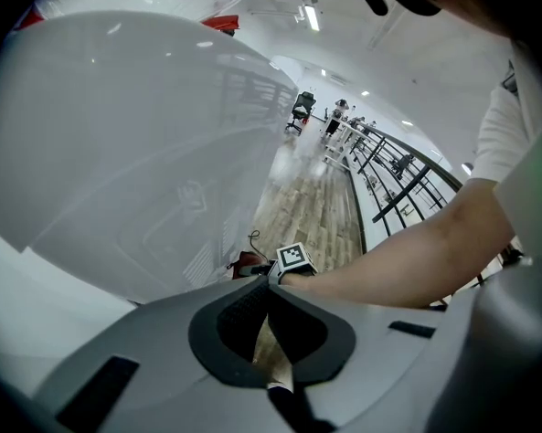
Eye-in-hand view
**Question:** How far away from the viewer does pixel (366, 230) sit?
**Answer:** 128.8 cm

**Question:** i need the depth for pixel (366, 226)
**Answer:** 133.9 cm

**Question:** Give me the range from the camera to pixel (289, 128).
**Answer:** 323.6 cm

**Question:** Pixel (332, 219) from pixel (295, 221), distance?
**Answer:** 44.8 cm

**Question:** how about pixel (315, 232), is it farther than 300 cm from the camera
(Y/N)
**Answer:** N

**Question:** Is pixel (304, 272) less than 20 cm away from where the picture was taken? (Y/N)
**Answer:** N

